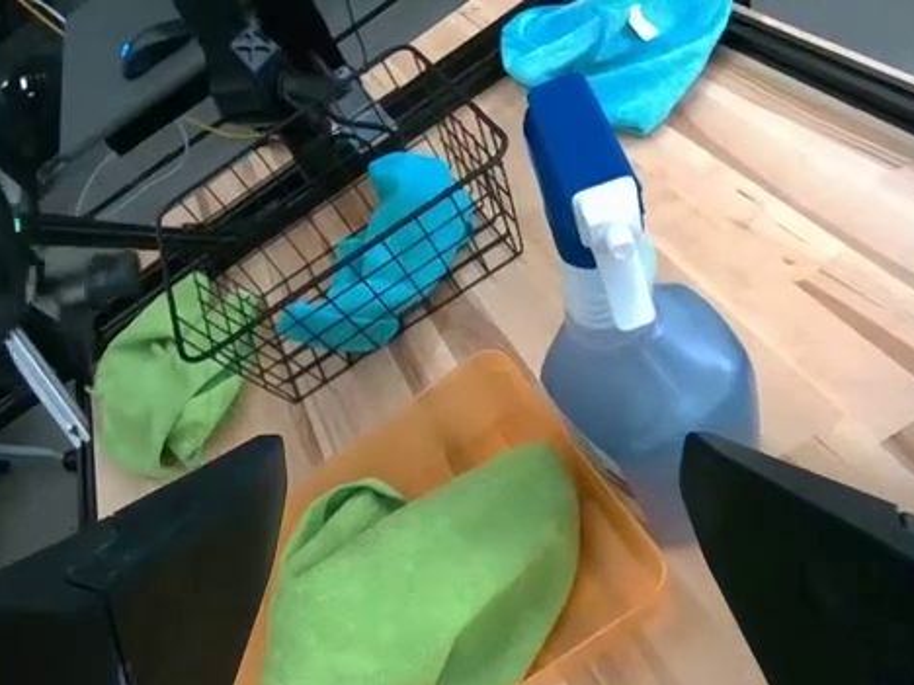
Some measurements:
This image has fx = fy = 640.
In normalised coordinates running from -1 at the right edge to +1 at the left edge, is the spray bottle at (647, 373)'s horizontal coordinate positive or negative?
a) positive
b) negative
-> b
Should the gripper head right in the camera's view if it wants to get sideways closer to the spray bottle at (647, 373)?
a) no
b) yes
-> b
